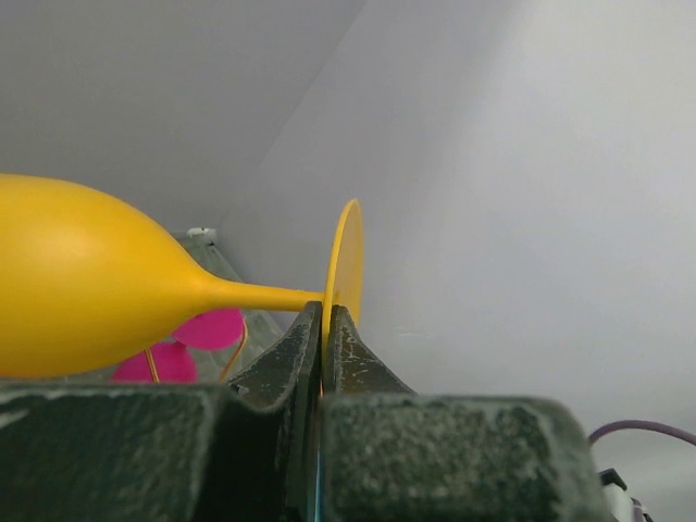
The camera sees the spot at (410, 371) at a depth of 821 mm.
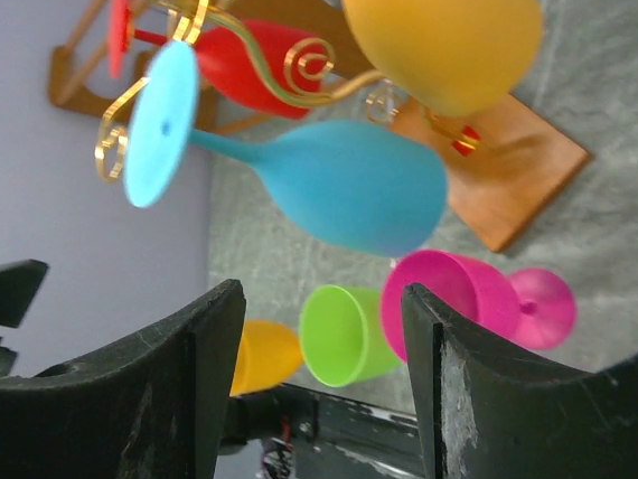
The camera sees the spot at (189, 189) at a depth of 932 mm.
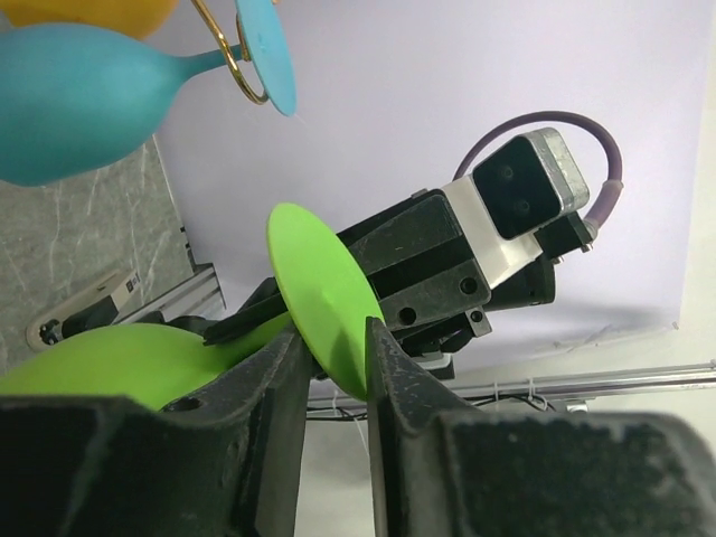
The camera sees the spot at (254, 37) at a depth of 203 mm.
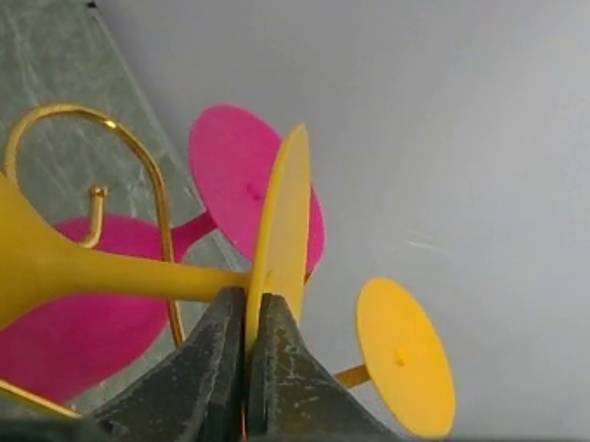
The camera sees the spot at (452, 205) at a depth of 729 mm.
